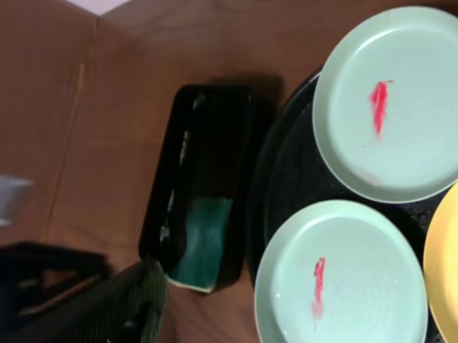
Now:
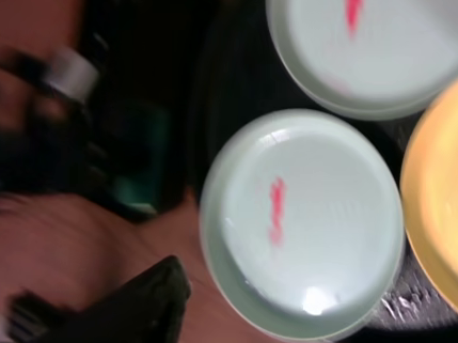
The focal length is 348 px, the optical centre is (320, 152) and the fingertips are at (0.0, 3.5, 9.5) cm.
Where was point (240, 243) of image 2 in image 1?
[287, 315]
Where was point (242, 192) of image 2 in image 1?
[290, 271]
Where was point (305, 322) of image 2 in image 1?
out of view
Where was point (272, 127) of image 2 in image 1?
[315, 214]
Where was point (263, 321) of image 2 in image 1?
out of view
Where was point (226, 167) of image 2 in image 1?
[278, 248]
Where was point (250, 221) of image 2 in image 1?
[296, 296]
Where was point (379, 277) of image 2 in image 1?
out of view
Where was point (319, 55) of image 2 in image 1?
[354, 154]
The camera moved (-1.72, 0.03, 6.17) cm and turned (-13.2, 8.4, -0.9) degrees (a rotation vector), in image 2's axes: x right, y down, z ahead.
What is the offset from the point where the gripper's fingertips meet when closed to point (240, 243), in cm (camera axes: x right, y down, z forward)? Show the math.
Match in image 1: (287, 315)
Lens distortion: small, but the parallax is too slight for a reliable depth
Depth ≈ 32.0 cm
Right of the camera = (x - centre x) · depth / focal length = (240 - 320) · 32.0 / 348 = -7.4 cm
Down from the camera = (y - centre y) · depth / focal length = (243 - 152) · 32.0 / 348 = 8.4 cm
Offset = (right, down, depth) - fingertips = (-7.4, 8.4, 32.0) - (0.0, 3.5, 9.5) = (-7.4, 4.9, 22.5) cm
Would closing now pinch that exact spot? no
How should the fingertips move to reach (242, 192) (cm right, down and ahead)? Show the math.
Match in image 1: (290, 271)
Lens distortion: small
Corrected for the turn = (290, 271) rotated by (13.2, -8.4, 0.9) degrees = (239, 187)
Shift in y = 187 - 192 = -5 px, too small to triangulate
Depth ≈ 31.8 cm
Right of the camera = (x - centre x) · depth / focal length = (242 - 320) · 31.8 / 348 = -7.1 cm
Down from the camera = (y - centre y) · depth / focal length = (192 - 152) · 31.8 / 348 = 3.7 cm
Offset = (right, down, depth) - fingertips = (-7.1, 3.7, 31.8) - (0.0, 3.5, 9.5) = (-7.1, 0.2, 22.3) cm
Would closing now pinch that exact spot? no
